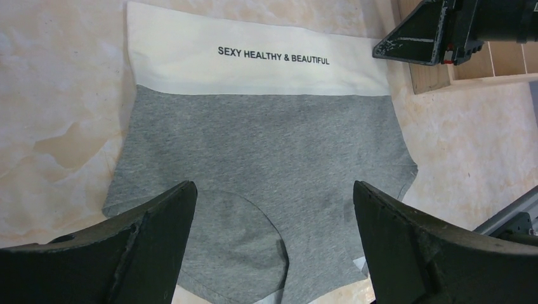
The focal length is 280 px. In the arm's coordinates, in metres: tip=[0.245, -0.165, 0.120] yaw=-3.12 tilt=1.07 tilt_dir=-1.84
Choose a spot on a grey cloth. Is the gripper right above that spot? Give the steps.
Grey cloth: pixel (273, 152)
Spot straight below the gripper: (217, 187)
Error right in the picture ~ 0.055 m
Error up in the picture ~ 0.035 m
Picture right, in the arm's axes = (cos(yaw), sin(yaw)) = (cos(-3.12), sin(-3.12)) = (-1.000, -0.022)
Picture up, in the arm's axes = (-sin(yaw), cos(yaw)) = (0.022, -1.000)
Move = error right * picture right + error up * picture up = 0.055 * (-1.000, -0.022) + 0.035 * (0.022, -1.000) = (-0.054, -0.036) m
Goal = tip + move = (0.245, -0.165) + (-0.054, -0.036) = (0.191, -0.201) m
Length of the move = sqrt((-0.054)**2 + (-0.036)**2) = 0.065 m
Lined up (within 0.02 m)? 0.065 >= 0.02, so no
